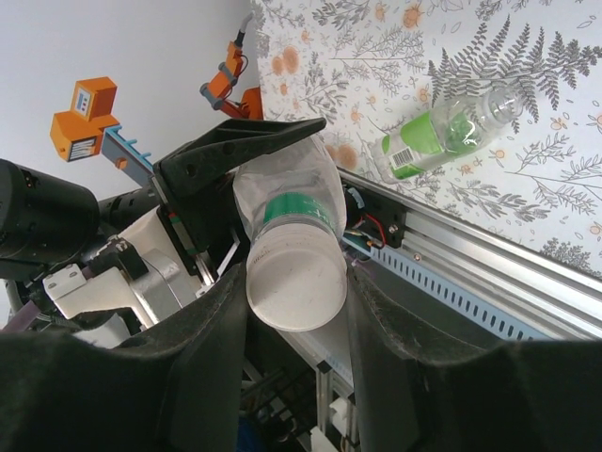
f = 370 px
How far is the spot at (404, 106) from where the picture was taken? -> 0.443 metres.
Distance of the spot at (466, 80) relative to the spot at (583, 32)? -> 0.102 metres.
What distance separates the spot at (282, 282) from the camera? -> 0.138 metres.
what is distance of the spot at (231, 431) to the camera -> 0.094 metres.
